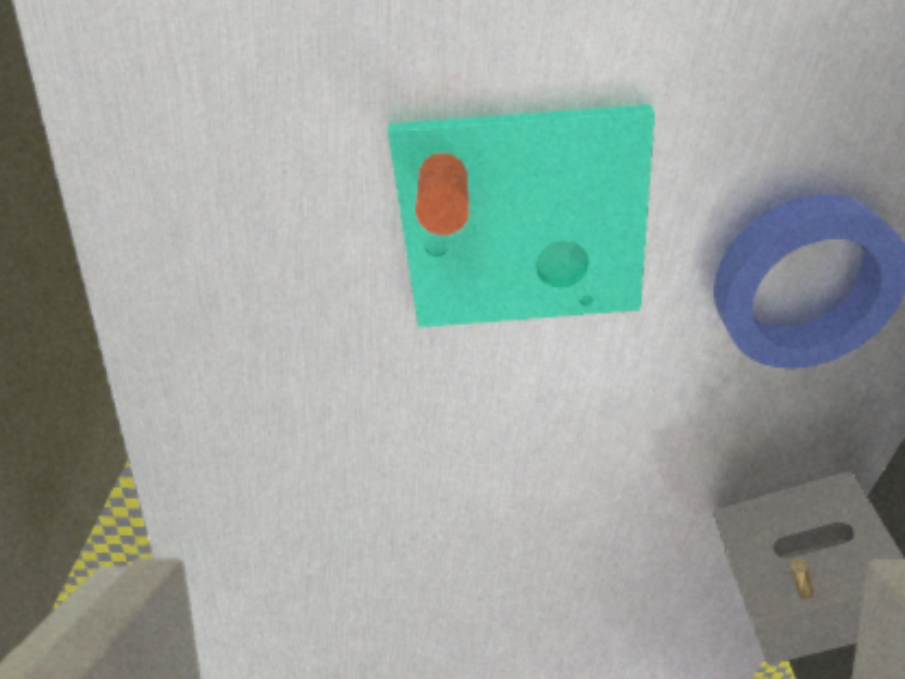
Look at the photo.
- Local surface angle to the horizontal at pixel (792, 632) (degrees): 0
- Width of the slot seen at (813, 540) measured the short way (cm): 2
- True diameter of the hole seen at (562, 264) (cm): 3
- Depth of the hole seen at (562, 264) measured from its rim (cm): 1
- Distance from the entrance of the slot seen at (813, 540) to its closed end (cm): 2
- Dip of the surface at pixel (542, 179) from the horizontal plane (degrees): 0
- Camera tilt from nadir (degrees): 35
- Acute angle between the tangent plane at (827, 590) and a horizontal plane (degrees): 89
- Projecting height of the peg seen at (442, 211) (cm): 4
